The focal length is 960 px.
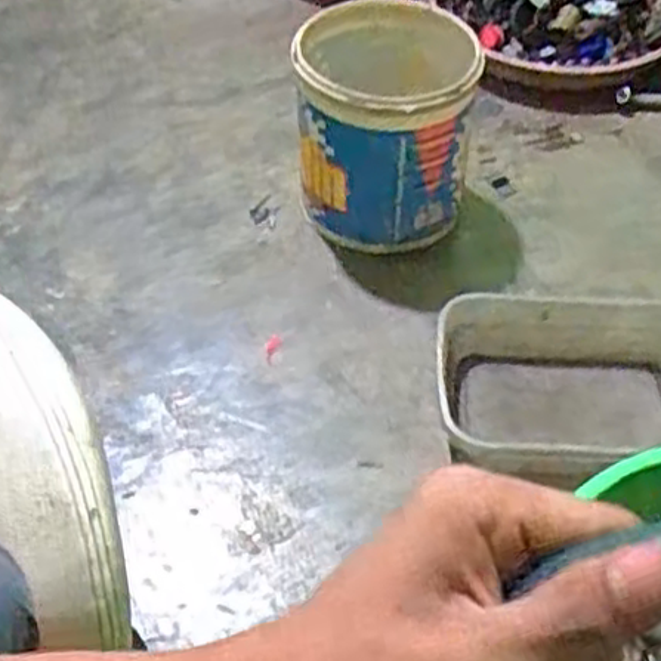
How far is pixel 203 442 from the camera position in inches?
33.95

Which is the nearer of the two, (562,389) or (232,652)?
(232,652)

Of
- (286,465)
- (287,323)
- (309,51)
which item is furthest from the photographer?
(309,51)

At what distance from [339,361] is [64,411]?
1.151 ft

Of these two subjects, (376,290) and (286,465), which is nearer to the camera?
(286,465)

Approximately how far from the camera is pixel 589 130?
1157mm

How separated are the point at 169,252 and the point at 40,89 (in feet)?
1.007

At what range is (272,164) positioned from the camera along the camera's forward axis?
1.082 metres

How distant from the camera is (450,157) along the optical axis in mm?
939

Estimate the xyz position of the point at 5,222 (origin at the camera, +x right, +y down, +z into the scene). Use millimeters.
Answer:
(-341, -113, 1035)

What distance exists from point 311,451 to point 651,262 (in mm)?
416

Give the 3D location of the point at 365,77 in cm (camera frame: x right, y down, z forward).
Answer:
(3.9, -27.0, 103.9)

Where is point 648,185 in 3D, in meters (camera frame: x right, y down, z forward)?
(0.367, -0.167, 1.097)

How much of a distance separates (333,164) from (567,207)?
0.883 ft

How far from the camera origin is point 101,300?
0.986 metres

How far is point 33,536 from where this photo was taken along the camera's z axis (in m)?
0.573

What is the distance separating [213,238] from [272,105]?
247mm

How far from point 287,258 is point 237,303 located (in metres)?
0.076

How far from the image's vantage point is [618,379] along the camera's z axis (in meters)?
0.879

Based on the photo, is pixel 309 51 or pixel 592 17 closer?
pixel 309 51

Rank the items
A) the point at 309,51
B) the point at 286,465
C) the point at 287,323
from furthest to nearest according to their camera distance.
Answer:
the point at 309,51 → the point at 287,323 → the point at 286,465

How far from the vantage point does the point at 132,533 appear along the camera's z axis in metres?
0.823

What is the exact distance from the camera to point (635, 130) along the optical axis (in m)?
1.166
